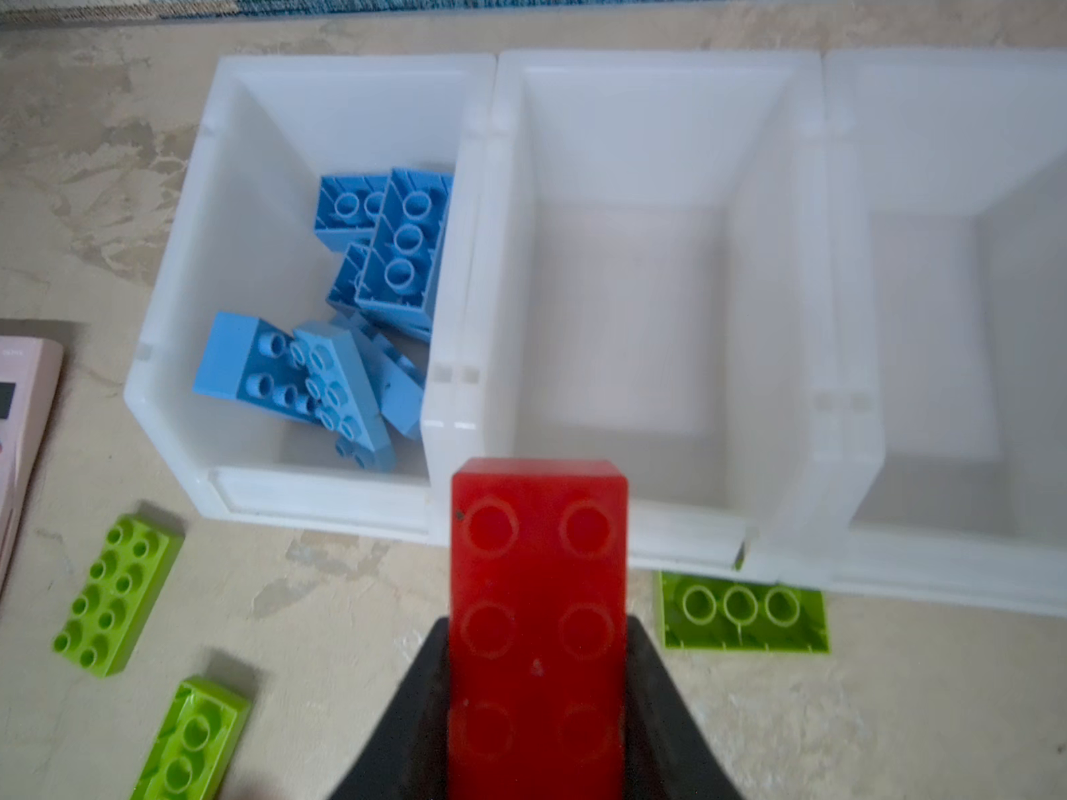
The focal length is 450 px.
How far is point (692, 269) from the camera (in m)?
0.232
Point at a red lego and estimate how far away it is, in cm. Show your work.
Location: (539, 516)
Edge pixels: (450, 632), (625, 634)
Apparent size = sqrt((625 - 450)^2 + (634 - 632)^2) = 175 px
Physical size ≈ 3.0 cm
Distance from the camera = focal length * physical size / apparent size = 450 * 3.0 / 175 = 7.7 cm
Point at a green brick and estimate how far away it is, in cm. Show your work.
Location: (207, 712)
Edge pixels: (156, 738), (225, 768)
Apparent size = sqrt((225 - 156)^2 + (768 - 738)^2) = 75 px
Physical size ≈ 3.4 cm
Distance from the camera = focal length * physical size / apparent size = 450 * 3.4 / 75 = 20.4 cm
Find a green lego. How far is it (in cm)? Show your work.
Location: (95, 639)
Edge pixels: (86, 580), (149, 612)
Apparent size = sqrt((149 - 86)^2 + (612 - 580)^2) = 71 px
Physical size ≈ 3.5 cm
Distance from the camera = focal length * physical size / apparent size = 450 * 3.5 / 71 = 22.2 cm
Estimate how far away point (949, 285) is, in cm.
21.9
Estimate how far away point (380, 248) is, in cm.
20.3
